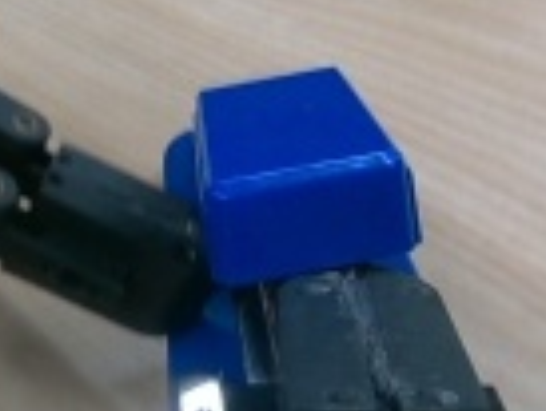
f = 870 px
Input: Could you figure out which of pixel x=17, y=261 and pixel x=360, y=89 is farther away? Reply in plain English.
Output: My answer is pixel x=360, y=89.
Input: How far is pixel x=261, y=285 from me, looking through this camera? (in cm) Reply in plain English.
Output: 12.7 centimeters.
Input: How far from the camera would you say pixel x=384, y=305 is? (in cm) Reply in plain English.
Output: The depth is 9.6 centimeters.
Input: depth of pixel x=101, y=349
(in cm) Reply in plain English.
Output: The depth is 19.2 centimeters.
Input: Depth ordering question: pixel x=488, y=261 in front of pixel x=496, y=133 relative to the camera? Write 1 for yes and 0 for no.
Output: 1
